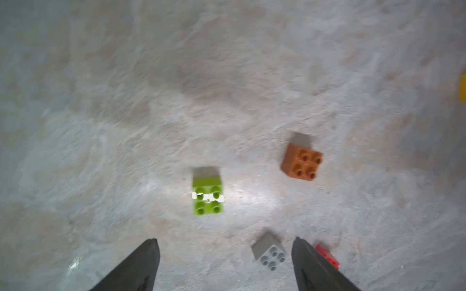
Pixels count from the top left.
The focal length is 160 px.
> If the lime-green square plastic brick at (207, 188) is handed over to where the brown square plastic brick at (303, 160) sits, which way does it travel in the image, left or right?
right
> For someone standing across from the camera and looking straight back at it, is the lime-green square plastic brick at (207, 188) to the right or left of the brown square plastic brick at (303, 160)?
right
